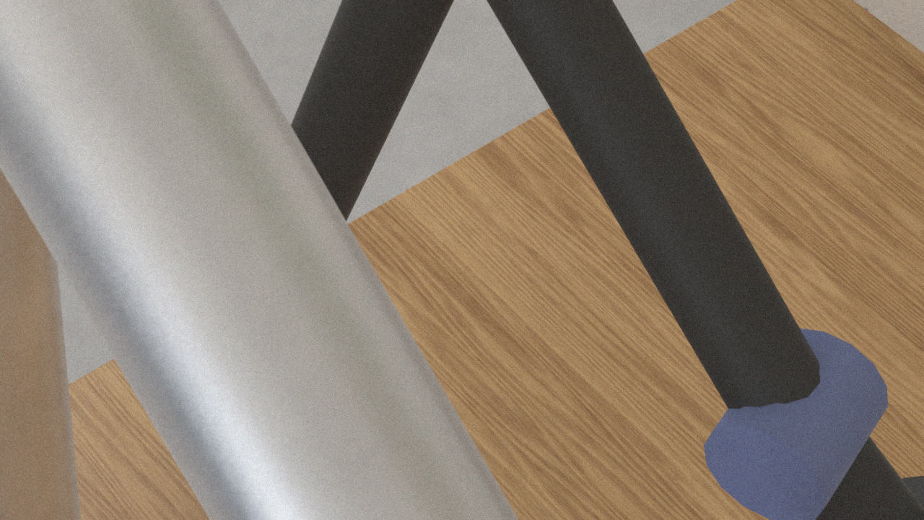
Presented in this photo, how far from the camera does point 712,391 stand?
1.22 m

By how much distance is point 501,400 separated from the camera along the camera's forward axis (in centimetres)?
121.5

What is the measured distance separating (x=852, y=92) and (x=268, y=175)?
1.00 metres

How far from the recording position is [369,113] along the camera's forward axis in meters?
0.85

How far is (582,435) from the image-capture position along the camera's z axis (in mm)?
1200

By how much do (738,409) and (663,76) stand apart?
2.063 feet

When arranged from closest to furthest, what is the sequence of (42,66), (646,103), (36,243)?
(42,66) → (36,243) → (646,103)

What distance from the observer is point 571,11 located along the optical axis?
2.417 feet

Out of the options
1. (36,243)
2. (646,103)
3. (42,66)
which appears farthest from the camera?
(646,103)

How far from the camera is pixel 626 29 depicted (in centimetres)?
75.3

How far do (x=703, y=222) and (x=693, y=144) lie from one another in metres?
0.03

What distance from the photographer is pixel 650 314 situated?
1260 mm

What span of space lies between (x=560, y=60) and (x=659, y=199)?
6.5 centimetres

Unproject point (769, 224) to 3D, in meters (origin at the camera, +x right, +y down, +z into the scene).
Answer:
(0.197, -0.023, 1.310)

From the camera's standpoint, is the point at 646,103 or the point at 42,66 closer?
the point at 42,66

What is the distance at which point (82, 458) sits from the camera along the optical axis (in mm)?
1183

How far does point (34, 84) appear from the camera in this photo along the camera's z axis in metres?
0.43

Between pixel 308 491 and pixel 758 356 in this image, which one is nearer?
pixel 308 491

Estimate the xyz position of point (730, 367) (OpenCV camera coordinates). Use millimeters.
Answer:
(103, 42, 785)

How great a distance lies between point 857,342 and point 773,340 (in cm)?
48.4

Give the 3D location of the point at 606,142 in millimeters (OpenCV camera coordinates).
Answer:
(53, -43, 753)

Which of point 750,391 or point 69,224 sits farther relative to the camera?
point 750,391

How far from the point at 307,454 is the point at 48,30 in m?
0.11
